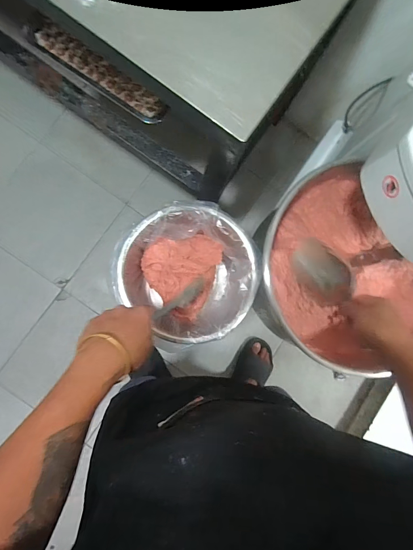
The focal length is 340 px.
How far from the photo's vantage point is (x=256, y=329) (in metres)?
1.276

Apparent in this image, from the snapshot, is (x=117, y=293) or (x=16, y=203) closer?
(x=117, y=293)

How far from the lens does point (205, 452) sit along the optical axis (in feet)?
0.807

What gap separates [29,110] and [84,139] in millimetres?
219

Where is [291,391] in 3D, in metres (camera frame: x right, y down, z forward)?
(0.323, 0.444, 1.285)

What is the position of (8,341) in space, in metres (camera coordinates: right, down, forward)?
(-0.721, 0.243, 1.229)

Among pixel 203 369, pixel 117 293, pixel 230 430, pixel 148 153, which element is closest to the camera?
pixel 230 430

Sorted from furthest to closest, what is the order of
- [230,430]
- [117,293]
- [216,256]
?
[216,256]
[117,293]
[230,430]

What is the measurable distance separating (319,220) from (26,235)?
3.544ft

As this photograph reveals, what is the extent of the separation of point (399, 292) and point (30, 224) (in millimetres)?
1281

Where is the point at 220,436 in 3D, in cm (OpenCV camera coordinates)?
(1.1, 12.5, 26.0)

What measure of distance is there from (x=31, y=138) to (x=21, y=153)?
72 mm

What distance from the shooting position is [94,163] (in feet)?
4.411

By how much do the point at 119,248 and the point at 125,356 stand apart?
346mm

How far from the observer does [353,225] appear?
83.5 cm

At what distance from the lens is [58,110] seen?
128.3 centimetres

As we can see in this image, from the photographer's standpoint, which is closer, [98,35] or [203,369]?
[98,35]

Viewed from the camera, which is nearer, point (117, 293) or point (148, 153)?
point (117, 293)

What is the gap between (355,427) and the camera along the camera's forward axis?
127.4cm

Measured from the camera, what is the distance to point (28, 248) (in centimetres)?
128.6

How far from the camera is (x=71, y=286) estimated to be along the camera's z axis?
1258 mm

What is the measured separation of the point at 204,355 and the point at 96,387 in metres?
0.900

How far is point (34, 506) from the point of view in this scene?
30.3cm
